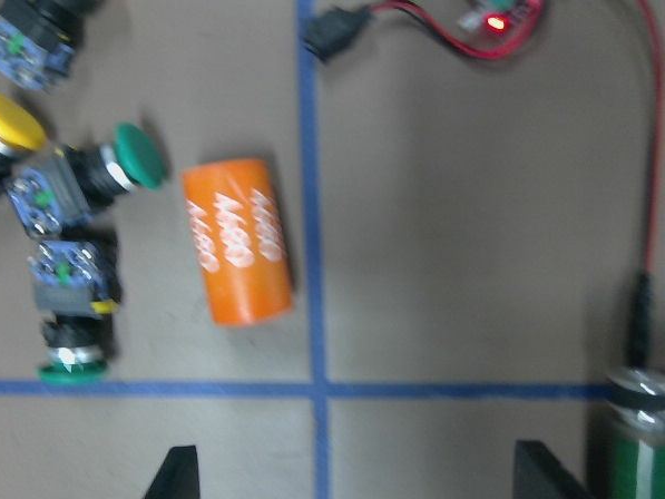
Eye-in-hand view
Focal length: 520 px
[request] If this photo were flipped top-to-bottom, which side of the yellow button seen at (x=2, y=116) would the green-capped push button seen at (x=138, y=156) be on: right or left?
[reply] right
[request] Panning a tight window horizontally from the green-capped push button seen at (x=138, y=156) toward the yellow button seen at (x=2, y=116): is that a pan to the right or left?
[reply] left
